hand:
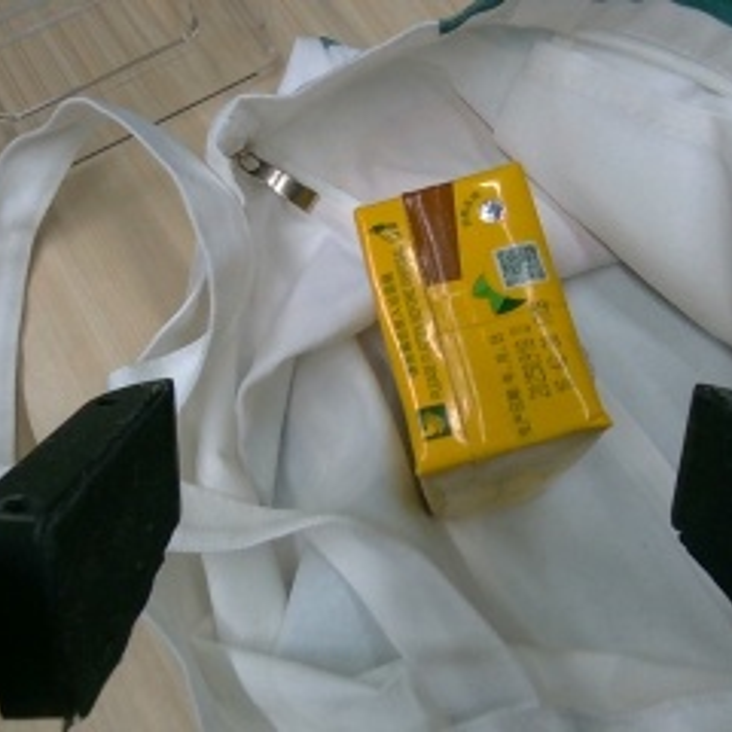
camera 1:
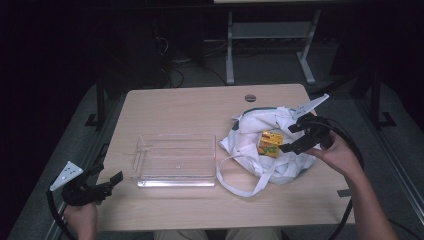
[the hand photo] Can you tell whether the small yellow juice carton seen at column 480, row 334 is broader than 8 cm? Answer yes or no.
no

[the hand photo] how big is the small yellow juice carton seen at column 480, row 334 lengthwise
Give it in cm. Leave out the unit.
6.1

